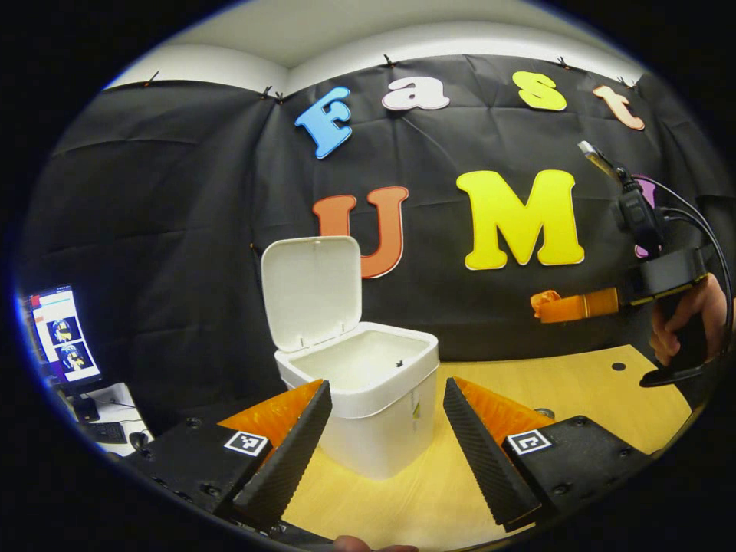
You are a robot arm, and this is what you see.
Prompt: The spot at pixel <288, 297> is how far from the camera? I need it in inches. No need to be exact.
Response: Its depth is about 14 in.

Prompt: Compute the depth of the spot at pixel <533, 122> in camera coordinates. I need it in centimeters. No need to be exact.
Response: 47 cm.

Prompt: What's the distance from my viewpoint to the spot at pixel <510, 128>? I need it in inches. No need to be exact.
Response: That's 20 in.

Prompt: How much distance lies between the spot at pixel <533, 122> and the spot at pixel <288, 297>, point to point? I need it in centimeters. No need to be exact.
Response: My estimate is 85 cm.

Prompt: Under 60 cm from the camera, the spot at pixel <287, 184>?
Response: no

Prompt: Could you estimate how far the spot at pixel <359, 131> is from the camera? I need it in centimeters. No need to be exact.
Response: It's about 70 cm away.

